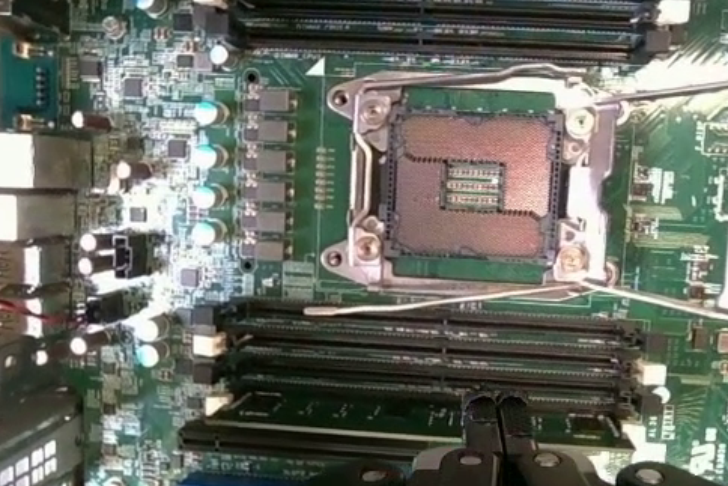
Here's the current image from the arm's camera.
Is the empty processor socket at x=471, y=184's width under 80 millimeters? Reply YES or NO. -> YES
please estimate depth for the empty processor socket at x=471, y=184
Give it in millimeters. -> ~203 millimeters
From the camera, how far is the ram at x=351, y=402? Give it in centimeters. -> ~20.3 centimeters
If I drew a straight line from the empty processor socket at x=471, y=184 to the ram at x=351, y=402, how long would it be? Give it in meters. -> ~0.085 meters
